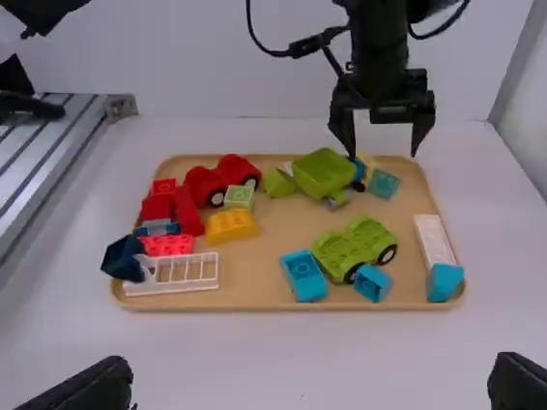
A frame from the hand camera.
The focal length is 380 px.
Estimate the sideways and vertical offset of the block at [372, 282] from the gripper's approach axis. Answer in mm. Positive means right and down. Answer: 61, 139
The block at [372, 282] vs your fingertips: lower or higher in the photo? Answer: higher
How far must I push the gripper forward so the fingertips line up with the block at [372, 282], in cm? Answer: 25.9
